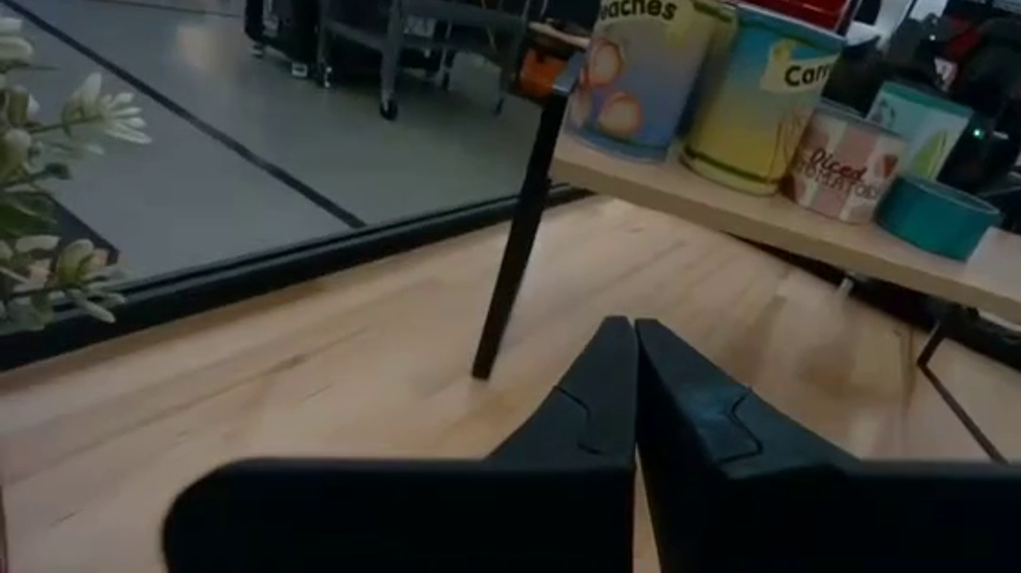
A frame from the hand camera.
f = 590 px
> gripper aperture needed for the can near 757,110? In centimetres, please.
6cm
